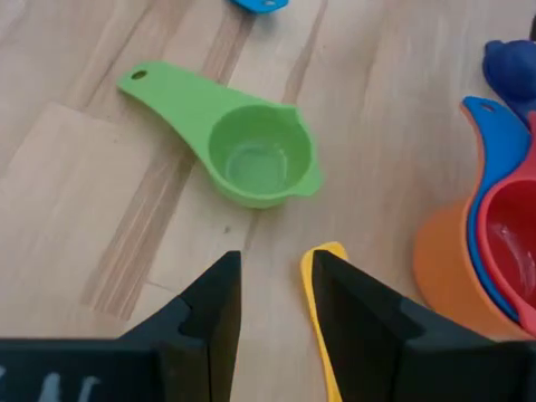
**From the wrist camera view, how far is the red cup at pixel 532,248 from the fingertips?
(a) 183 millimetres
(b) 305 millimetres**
a

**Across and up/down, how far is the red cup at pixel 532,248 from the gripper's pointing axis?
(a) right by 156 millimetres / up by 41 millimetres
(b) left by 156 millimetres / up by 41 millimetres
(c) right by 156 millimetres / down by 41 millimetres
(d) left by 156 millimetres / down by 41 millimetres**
c

